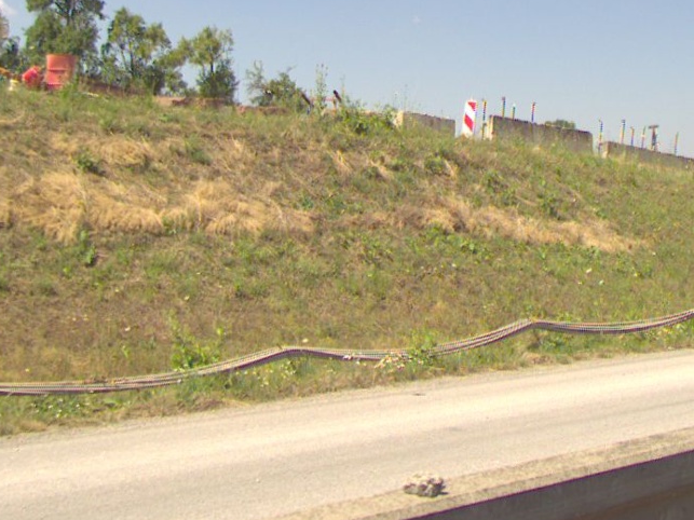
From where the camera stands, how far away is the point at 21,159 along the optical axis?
1557 cm

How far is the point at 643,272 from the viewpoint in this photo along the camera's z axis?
20644 mm

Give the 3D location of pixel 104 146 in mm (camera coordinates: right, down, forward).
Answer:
(-3833, -1741, 16857)

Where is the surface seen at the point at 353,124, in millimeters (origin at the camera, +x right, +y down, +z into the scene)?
(125, -2552, 20864)

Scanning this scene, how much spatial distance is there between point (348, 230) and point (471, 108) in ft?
34.2

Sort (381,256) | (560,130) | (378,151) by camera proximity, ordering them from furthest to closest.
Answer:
(560,130) → (378,151) → (381,256)

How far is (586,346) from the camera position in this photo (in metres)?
13.1

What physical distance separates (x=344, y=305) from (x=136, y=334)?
141 inches

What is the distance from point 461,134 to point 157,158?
9.10m

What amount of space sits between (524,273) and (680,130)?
54.1 ft

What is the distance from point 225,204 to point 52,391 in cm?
783

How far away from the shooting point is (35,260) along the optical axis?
13268 millimetres

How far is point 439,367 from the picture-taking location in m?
11.4

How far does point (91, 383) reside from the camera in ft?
30.0

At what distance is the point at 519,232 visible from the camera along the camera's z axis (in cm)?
2015

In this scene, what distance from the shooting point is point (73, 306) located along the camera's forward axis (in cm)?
1261

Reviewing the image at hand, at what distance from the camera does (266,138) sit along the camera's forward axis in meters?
19.5

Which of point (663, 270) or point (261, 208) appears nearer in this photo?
point (261, 208)

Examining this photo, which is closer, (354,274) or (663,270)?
(354,274)

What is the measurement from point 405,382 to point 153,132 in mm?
9198

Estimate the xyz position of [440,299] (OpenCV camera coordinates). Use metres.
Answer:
(1.41, 0.57, 16.15)

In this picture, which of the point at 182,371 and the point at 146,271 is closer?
the point at 182,371

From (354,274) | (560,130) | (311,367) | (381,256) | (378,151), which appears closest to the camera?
(311,367)
